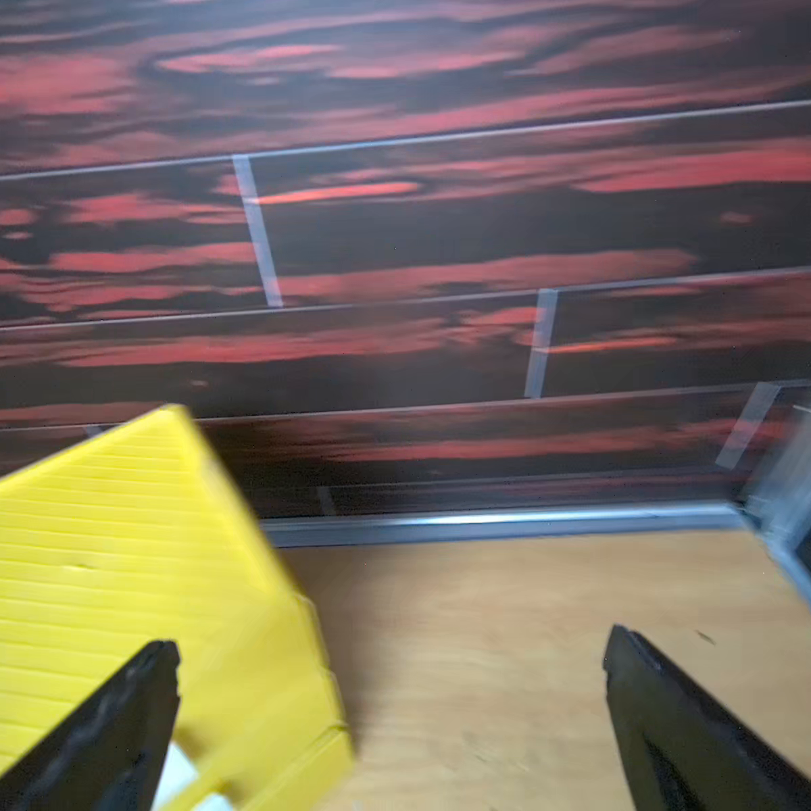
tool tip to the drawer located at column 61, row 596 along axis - 11 centimetres
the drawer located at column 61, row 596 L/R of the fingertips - Left
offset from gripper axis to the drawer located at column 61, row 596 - 17 centimetres to the left, then 10 centimetres down
